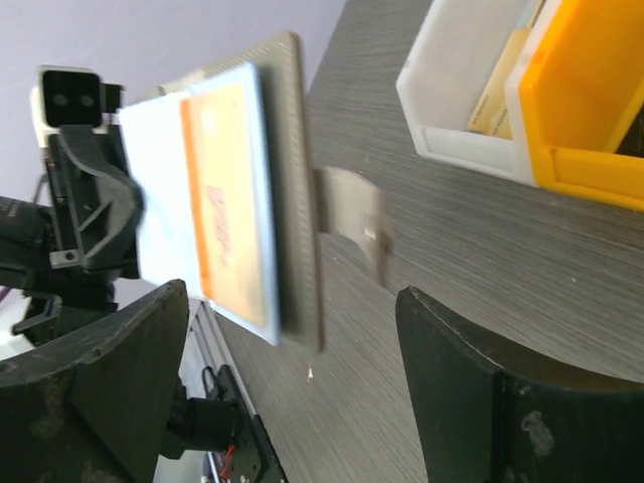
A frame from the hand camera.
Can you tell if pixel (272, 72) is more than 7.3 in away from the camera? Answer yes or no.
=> no
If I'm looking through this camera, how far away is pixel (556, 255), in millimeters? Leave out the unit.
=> 281
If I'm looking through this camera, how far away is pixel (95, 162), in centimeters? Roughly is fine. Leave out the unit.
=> 27
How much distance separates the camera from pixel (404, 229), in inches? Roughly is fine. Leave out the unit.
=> 16
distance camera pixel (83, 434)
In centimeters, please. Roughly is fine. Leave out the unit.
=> 7
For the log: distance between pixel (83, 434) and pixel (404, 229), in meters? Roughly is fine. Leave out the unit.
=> 0.36
